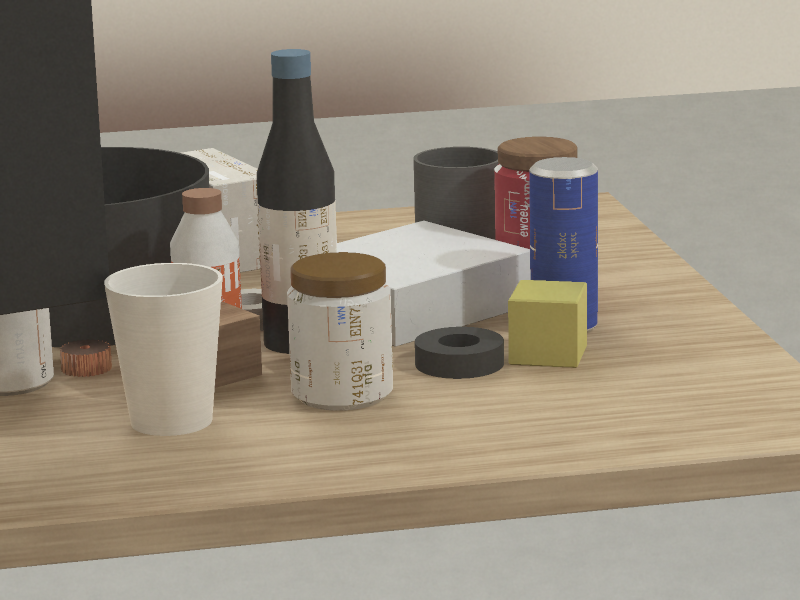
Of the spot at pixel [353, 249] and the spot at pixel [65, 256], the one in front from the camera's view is the spot at pixel [65, 256].
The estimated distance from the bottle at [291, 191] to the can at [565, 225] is 21 centimetres.
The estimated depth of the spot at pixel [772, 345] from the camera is 178 centimetres.
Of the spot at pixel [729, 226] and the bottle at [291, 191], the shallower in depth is the bottle at [291, 191].
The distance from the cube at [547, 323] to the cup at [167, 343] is 31 centimetres.
